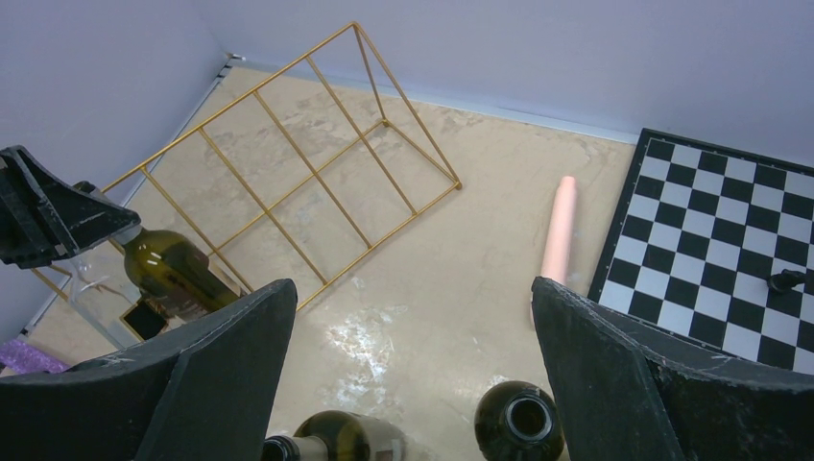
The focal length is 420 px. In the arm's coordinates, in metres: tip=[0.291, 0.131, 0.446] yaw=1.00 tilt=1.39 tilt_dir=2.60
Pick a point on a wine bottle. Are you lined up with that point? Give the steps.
Wine bottle: at (171, 269)
Going straight down, the gripper lands at: (473, 445)
Offset right in the picture ~ -0.310 m
Offset up in the picture ~ 0.161 m
Picture right, in the arm's axes = (cos(yaw), sin(yaw)) = (cos(1.00), sin(1.00)) = (0.540, 0.841)
Picture up, in the arm's axes = (-sin(yaw), cos(yaw)) = (-0.841, 0.540)
Move = offset right * picture right + offset up * picture up = -0.310 * (0.540, 0.841) + 0.161 * (-0.841, 0.540) = (-0.303, -0.174) m
Goal = tip + move = (0.291, 0.131) + (-0.303, -0.174) = (-0.012, -0.043) m
Length of the move = sqrt((-0.303)**2 + (-0.174)**2) = 0.349 m
Lined up (within 0.02 m)? 0.349 >= 0.02, so no
